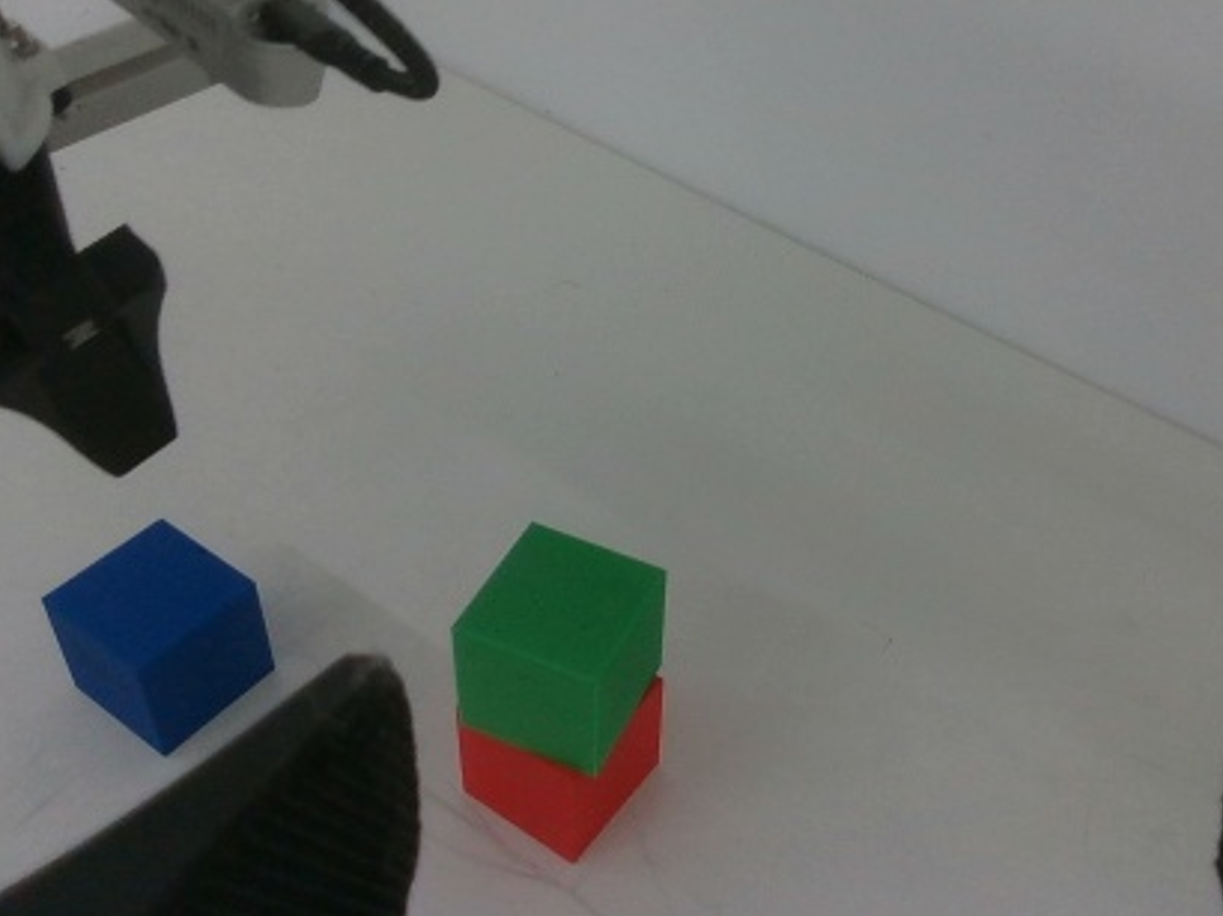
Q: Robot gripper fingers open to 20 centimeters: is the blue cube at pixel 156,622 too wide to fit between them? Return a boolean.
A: false
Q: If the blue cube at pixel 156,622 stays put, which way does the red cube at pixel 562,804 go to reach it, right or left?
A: left
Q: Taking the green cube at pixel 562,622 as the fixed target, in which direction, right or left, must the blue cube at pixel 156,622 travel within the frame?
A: right
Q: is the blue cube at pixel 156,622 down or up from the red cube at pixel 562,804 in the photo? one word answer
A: up
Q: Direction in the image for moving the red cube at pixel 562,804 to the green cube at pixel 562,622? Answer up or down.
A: up
